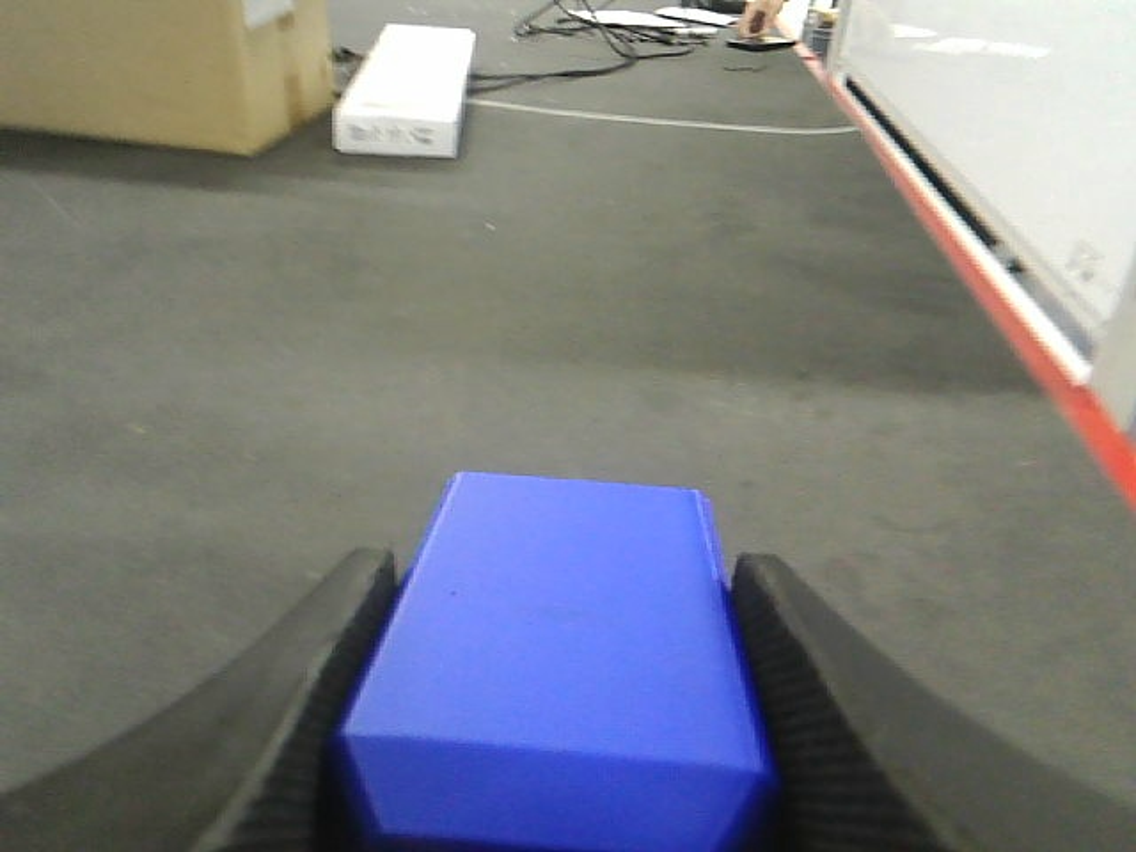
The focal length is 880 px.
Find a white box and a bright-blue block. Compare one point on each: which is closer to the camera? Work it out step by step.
White box: pixel (400, 107), depth ≈ 108.0 cm
Bright-blue block: pixel (554, 700), depth ≈ 9.6 cm
Depths: 9.6 < 108.0
Closer to the camera: bright-blue block
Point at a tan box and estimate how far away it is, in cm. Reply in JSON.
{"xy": [215, 75], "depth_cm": 97.5}
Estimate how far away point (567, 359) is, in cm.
66.8
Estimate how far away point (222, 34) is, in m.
0.951
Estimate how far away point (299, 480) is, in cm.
52.0
